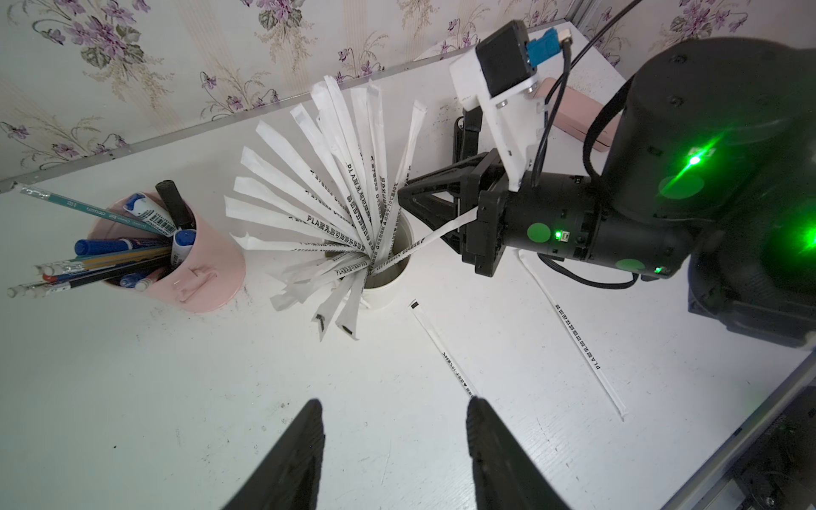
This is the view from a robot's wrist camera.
What is the depth gap between the gripper fingertips and the pink pen cup located at column 199, row 287, along the approach direction only? No need to be exact. Reply in plain English.
=> 188 millimetres from the fingertips.
Camera view: the pink pen cup located at column 199, row 287 left or right of the gripper? Reply in plain English.
=> I'd say left.
